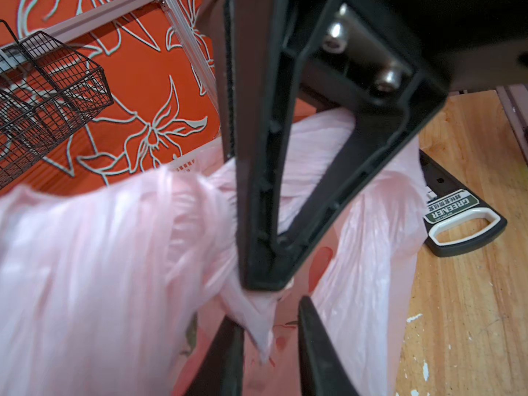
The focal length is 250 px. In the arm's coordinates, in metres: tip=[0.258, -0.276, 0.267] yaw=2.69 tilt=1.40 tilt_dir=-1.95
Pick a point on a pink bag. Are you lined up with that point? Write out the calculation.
Pink bag: pixel (52, 304)
Going straight down, the gripper lands: below the picture
Gap right in the picture ≈ -0.022 m
Gap up in the picture ≈ -0.021 m (as if seen from straight overhead; perspective puts the point's pixel above the landing spot)
Picture right, in the arm's axes = (cos(yaw), sin(yaw)) = (cos(2.69), sin(2.69)) = (-0.900, 0.436)
Picture up, in the arm's axes = (-sin(yaw), cos(yaw)) = (-0.436, -0.900)
Move = gap right * picture right + gap up * picture up = -0.022 * (-0.900, 0.436) + (-0.021) * (-0.436, -0.900) = (0.029, 0.009) m
Goal = tip + move = (0.258, -0.276) + (0.029, 0.009) = (0.287, -0.267) m
Distance to move = sqrt(0.029^2 + 0.009^2) = 0.030 m
Lined up (within 0.02 m)? 0.030 >= 0.02, so no
